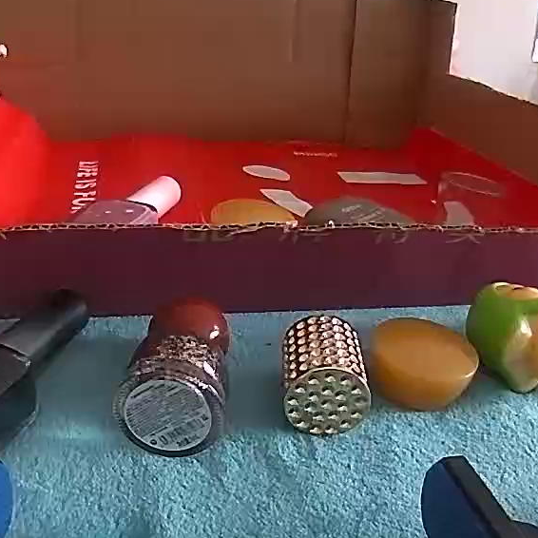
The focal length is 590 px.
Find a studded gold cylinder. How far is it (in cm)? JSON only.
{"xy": [325, 374], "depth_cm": 15.9}
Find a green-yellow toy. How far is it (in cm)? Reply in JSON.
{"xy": [528, 335], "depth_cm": 17.8}
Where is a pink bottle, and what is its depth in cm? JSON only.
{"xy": [138, 201], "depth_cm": 26.6}
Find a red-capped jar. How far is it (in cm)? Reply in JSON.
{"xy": [176, 377], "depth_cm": 15.1}
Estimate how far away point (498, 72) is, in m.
1.27
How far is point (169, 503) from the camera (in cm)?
14.1
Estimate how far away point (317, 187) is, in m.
0.37
